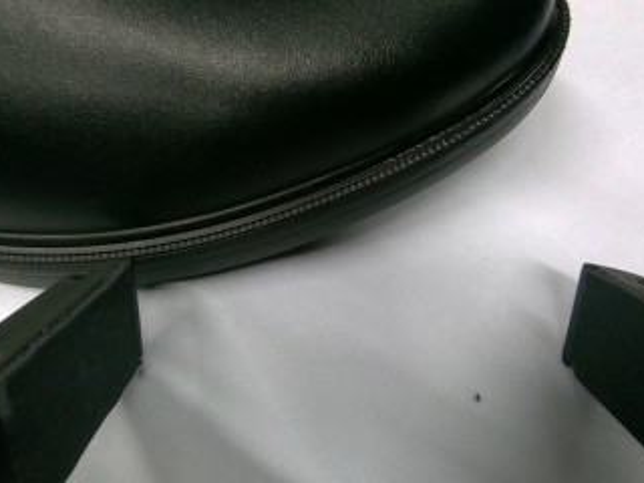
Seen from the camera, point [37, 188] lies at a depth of 8.0 cm.
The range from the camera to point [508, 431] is 9.3 cm.
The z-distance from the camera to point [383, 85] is 8.2 cm.
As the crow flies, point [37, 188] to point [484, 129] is 9.0 cm.
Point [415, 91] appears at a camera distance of 8.4 cm.
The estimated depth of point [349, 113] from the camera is 8.2 cm.
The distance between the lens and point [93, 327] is 6.5 cm.
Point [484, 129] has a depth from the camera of 9.4 cm.
